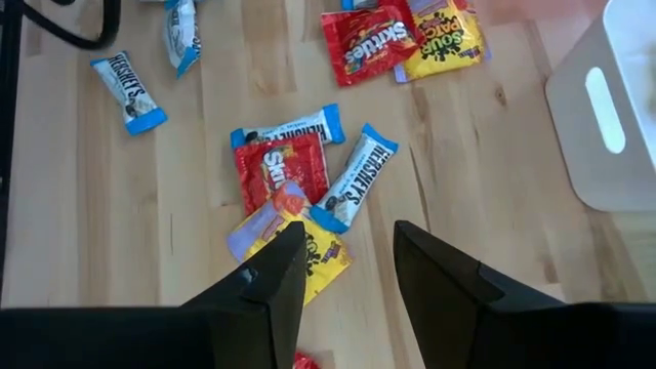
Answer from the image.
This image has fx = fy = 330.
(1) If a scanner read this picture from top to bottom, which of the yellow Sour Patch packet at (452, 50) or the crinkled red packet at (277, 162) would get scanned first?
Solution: the yellow Sour Patch packet
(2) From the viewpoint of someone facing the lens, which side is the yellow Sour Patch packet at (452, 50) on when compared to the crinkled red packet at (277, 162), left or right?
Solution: left
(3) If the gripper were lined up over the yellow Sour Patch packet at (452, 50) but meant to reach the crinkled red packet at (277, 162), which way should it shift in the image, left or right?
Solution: left
